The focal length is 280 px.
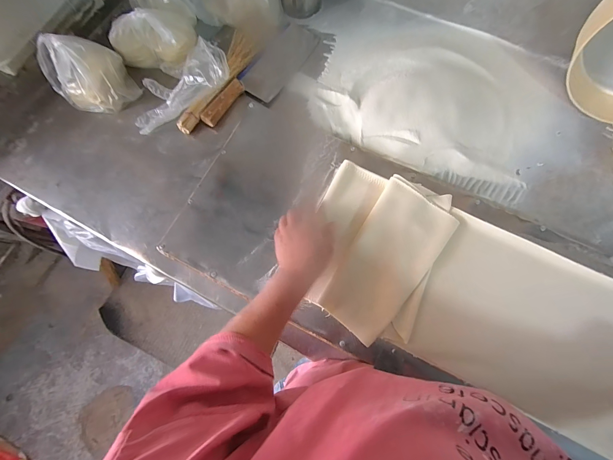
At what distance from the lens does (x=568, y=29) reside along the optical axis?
1.862 ft

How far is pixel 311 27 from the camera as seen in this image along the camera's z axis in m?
0.67

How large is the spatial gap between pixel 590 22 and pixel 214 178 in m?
0.76

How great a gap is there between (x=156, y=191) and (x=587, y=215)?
84.6cm

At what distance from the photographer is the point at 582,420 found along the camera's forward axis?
1.349 ft

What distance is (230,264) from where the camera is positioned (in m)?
0.51

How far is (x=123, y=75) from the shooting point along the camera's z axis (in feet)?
2.00

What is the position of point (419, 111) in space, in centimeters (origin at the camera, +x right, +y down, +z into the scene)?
(22.8, -24.0, 56.2)

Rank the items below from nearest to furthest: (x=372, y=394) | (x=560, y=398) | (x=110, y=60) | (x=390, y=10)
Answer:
(x=372, y=394) < (x=560, y=398) < (x=110, y=60) < (x=390, y=10)

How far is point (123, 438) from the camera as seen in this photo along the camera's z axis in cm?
21.4

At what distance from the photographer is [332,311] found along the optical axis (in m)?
0.45

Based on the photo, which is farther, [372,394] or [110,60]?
[110,60]

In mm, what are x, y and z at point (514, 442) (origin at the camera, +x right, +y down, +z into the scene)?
(176, 180, 240)

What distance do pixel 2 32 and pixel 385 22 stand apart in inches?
31.77

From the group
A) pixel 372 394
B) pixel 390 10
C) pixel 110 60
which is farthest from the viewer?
pixel 390 10

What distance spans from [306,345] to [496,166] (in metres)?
0.51

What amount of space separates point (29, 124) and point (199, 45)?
420mm

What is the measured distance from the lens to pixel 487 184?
0.56m

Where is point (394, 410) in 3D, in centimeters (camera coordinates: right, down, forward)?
(6.7, 13.7, 21.5)

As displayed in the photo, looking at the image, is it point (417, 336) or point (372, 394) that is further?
point (417, 336)

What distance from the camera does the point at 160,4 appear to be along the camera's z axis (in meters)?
0.60

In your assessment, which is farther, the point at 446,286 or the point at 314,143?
the point at 314,143

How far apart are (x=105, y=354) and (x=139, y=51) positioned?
49.53 inches
